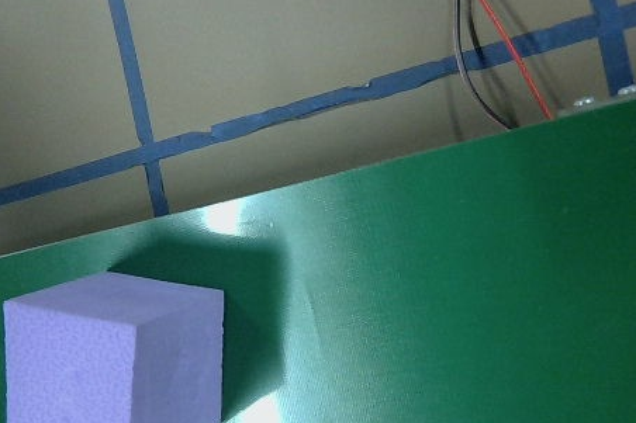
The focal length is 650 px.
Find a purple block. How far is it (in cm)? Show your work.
Pixel: (109, 378)
Edges: (4, 379), (221, 379)
Size in the image = 221 − 4 = 217 px
Real size ≈ 8.4 cm
Depth = focal length × real size ÷ size in the image = 650 × 8.4 ÷ 217 = 25.2 cm
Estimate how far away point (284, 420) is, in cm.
26.7
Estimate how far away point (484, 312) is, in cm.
23.4
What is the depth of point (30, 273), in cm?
30.9
